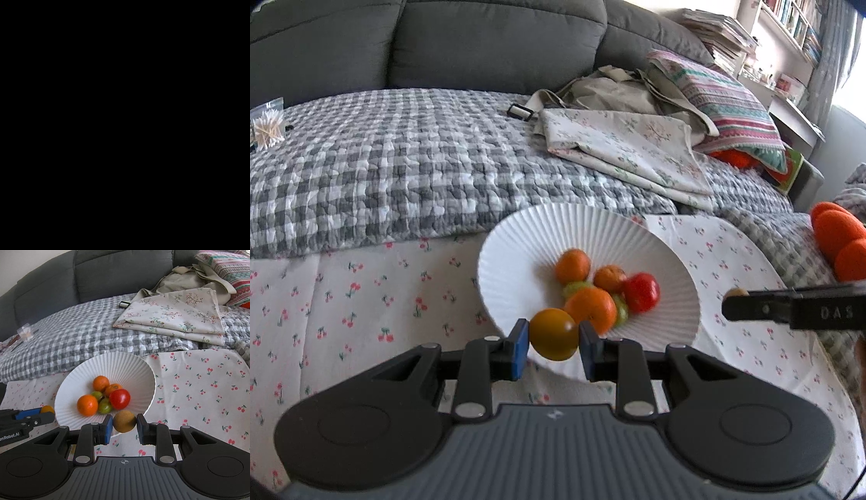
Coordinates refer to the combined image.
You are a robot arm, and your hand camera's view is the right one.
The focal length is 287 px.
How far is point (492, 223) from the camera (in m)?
0.311
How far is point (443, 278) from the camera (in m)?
0.259
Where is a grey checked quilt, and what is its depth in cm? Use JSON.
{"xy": [385, 162], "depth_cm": 27.7}
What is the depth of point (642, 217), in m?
0.364
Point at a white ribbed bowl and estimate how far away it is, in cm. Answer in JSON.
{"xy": [519, 246], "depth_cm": 27.8}
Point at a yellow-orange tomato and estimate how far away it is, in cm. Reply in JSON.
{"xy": [554, 334], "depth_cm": 14.2}
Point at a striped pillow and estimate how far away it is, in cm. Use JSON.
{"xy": [731, 101], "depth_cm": 53.1}
